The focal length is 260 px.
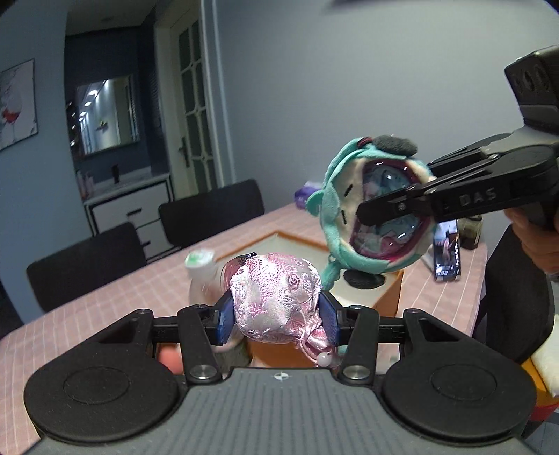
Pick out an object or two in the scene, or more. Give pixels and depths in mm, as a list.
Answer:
- pink checked table [105, 298]: 566 mm
- orange-edged box [384, 298]: 331 mm
- white bottle [201, 277]: 248 mm
- phone [447, 255]: 507 mm
- pink brocade pouch [276, 301]: 136 mm

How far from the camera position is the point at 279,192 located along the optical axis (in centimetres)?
124.5

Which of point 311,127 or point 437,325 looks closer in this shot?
point 437,325

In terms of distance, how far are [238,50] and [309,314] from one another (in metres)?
1.34

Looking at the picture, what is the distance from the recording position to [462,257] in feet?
1.92

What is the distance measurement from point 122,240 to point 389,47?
1035 mm

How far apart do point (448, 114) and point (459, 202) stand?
0.70 meters

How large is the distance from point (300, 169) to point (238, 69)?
2.025ft

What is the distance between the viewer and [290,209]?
1045 mm

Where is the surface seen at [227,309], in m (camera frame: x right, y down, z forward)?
(-0.028, 0.039, 0.127)

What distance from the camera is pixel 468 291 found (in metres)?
0.46

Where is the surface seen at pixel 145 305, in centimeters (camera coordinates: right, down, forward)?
(-32.1, 16.8, 54.1)

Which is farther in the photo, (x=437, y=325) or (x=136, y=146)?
(x=136, y=146)

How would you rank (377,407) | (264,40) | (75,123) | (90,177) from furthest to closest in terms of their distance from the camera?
(90,177), (75,123), (264,40), (377,407)

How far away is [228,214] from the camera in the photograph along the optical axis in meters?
0.97

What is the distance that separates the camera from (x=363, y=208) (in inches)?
6.44

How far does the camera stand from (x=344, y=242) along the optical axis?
0.18 meters

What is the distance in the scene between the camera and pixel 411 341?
2.73 inches
